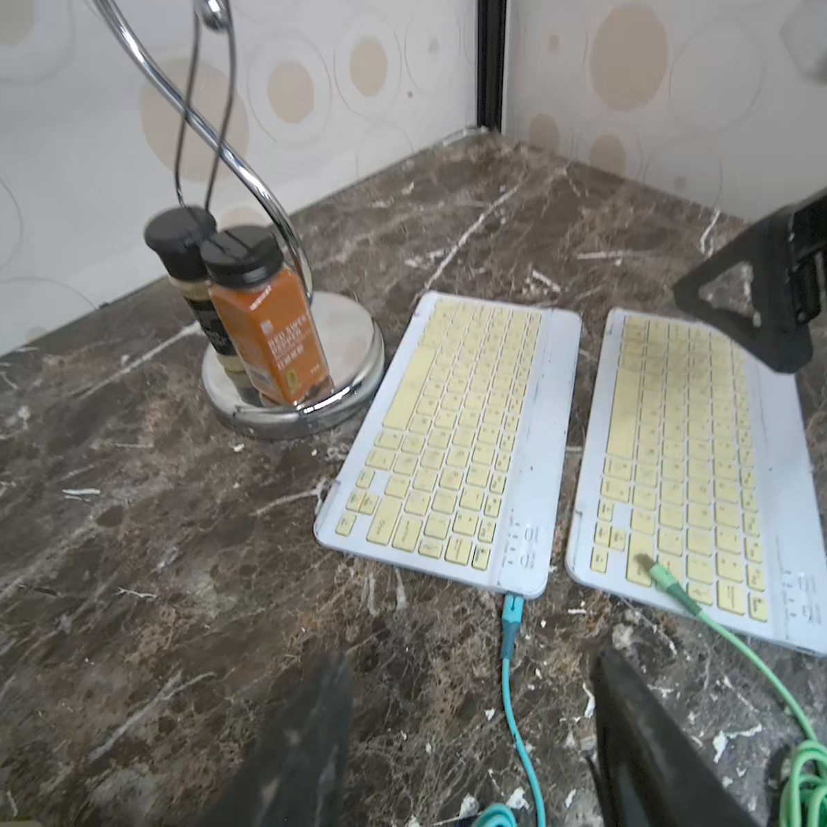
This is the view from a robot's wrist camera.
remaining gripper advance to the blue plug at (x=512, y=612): 12.2 centimeters
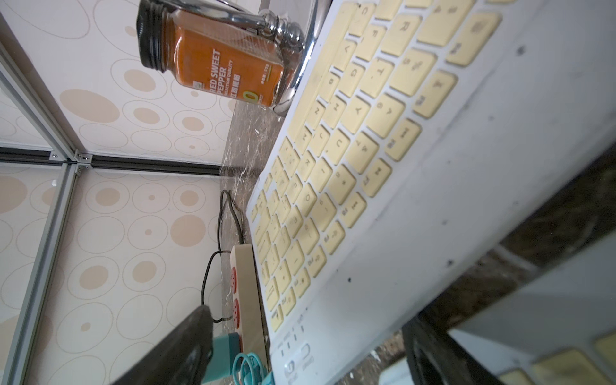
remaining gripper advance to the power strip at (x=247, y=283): 16.7 centimeters
